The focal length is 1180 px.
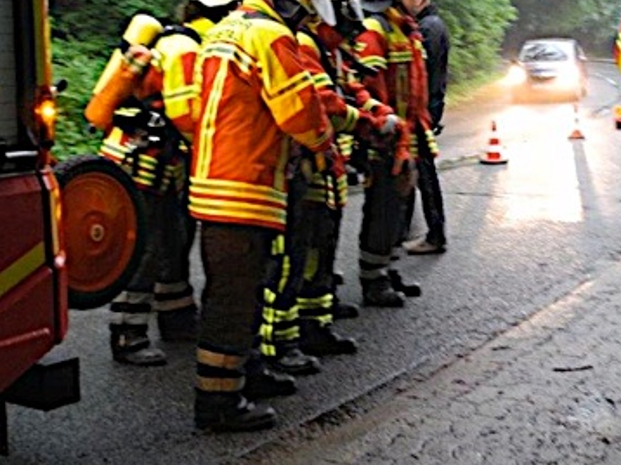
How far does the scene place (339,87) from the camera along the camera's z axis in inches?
258

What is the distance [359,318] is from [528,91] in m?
21.5

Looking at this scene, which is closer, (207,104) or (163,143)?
(207,104)

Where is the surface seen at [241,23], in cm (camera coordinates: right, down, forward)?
(-30, -91, 517)

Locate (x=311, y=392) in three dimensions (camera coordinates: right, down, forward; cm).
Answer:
(1, 79, 587)

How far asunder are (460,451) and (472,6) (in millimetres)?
20402

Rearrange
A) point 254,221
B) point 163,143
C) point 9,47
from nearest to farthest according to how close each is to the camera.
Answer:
point 9,47, point 254,221, point 163,143

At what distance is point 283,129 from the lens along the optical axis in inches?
201

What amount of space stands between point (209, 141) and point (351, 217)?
5985 millimetres

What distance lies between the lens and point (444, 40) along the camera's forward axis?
30.2ft

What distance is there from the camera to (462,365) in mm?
6210

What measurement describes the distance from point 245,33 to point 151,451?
182 centimetres

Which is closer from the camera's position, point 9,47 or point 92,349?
point 9,47

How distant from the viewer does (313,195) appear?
645 centimetres

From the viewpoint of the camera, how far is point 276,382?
5.82 meters

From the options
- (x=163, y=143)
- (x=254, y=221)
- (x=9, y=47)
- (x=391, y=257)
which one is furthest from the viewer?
(x=391, y=257)

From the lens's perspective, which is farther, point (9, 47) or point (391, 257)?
point (391, 257)

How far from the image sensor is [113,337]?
6562 mm

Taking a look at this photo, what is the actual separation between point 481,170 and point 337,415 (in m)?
9.15

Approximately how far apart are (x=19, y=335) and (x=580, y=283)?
190 inches

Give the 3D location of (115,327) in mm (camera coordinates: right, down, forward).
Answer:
(-1050, 510, 6551)

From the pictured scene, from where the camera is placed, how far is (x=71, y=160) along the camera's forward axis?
5116 mm

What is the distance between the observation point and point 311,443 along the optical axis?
5138mm
